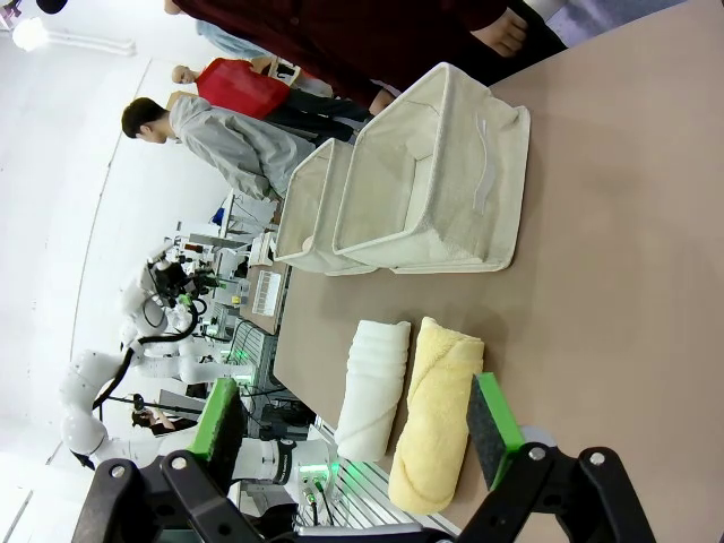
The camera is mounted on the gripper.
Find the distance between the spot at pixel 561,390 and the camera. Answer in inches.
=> The camera is 14.0 in from the spot at pixel 561,390.
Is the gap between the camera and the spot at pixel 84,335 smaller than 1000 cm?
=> Yes
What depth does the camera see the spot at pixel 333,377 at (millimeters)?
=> Somewhere near 826 mm.
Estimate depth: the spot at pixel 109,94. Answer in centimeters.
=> Around 423.4 cm.
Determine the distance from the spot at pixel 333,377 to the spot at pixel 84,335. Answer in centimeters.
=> Just about 504.2 cm.
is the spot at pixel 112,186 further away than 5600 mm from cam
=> No
